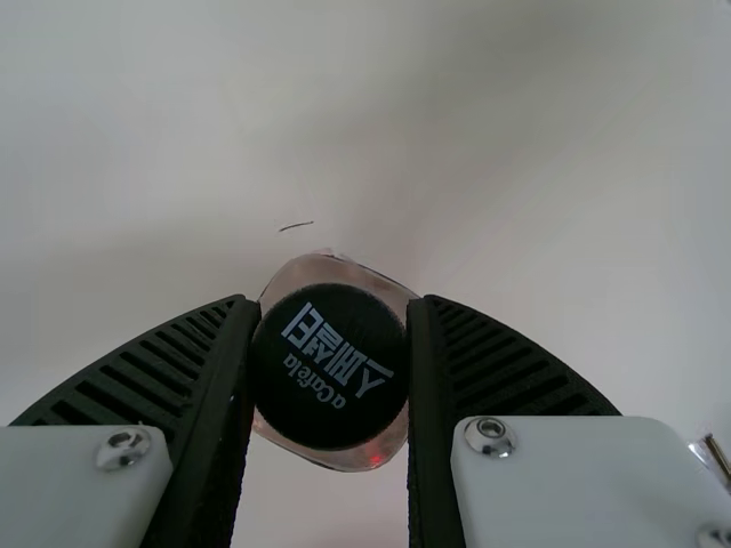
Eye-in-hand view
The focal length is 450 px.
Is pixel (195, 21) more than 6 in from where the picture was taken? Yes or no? yes
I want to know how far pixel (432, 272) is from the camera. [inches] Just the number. 11.5
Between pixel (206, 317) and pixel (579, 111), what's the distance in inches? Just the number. 12.6
